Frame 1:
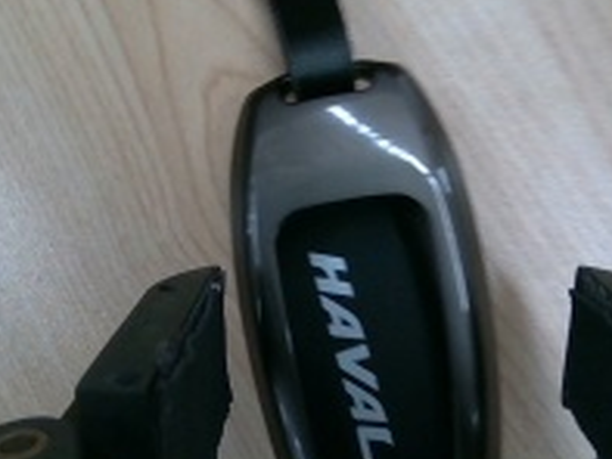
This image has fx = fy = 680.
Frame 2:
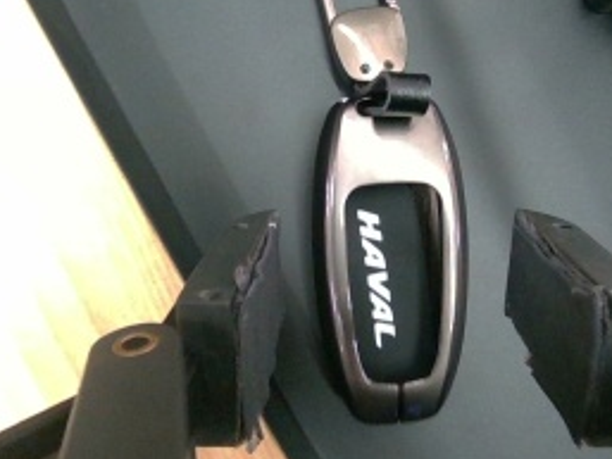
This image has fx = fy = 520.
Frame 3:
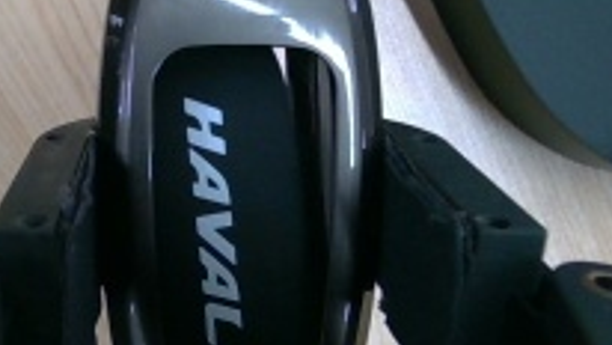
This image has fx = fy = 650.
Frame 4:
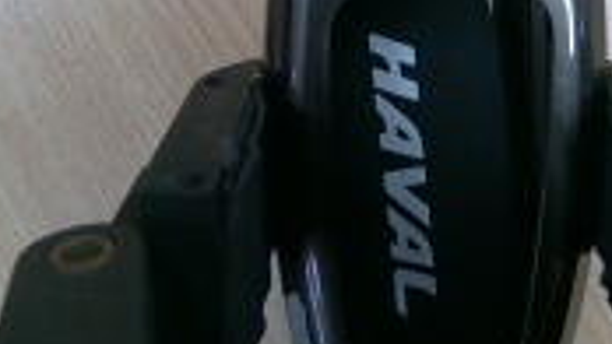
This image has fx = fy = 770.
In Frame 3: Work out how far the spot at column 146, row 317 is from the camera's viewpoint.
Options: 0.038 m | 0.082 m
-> 0.082 m
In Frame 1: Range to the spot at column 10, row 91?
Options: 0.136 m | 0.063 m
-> 0.136 m
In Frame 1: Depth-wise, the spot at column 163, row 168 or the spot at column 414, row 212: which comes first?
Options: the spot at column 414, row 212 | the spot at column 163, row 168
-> the spot at column 414, row 212
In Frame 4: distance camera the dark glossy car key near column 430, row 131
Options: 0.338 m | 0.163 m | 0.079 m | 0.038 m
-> 0.079 m
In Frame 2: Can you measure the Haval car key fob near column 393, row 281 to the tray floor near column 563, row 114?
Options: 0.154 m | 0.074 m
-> 0.074 m
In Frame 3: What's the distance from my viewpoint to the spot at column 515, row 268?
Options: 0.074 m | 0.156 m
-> 0.074 m
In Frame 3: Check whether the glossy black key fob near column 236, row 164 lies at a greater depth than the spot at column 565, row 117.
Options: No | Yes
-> No
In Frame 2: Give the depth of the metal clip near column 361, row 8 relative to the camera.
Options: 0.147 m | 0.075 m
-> 0.147 m
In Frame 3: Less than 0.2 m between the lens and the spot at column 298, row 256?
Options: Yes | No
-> Yes
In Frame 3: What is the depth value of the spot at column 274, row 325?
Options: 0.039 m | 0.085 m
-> 0.085 m
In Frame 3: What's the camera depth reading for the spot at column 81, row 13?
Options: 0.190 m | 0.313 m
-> 0.190 m
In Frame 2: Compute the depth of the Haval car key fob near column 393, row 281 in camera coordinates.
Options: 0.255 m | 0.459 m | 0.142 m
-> 0.142 m
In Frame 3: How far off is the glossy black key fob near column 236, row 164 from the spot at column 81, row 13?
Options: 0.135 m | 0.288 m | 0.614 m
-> 0.135 m
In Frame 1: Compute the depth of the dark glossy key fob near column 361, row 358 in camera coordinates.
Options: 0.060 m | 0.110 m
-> 0.110 m
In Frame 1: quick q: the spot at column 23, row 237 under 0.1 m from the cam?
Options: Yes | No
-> No
